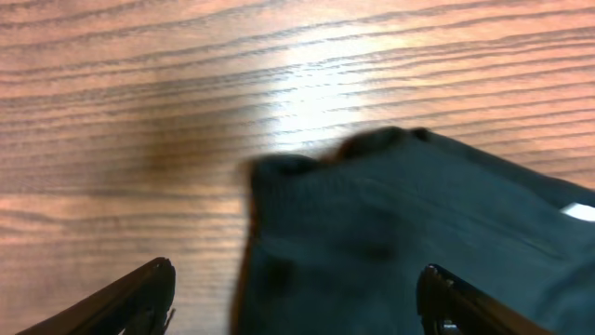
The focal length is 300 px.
Question: Tell me whether the jaws would still fall short of the small white label seen at (579, 210) once pushed 11 centimetres along their axis. True or false?
Answer: False

Question: In order to align with the small white label seen at (579, 210), should the arm translate left or right?
Answer: Right

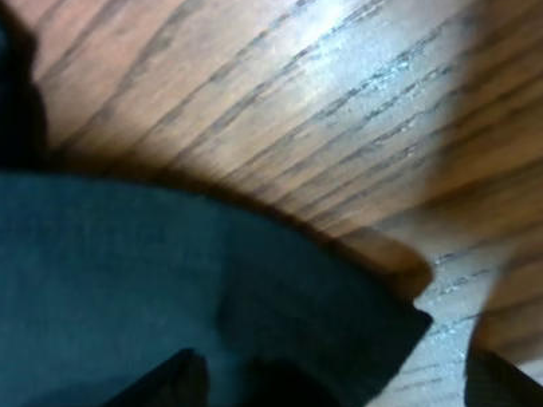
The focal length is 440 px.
Question: In order to align with the dark fabric seen at (81, 275), should the arm translate left or right?
Answer: Left

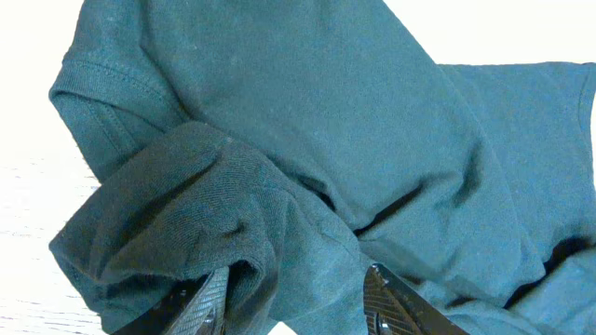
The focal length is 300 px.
Question: In order to align with the dark fabric seen at (419, 150), should the arm translate left or right?
Answer: Right

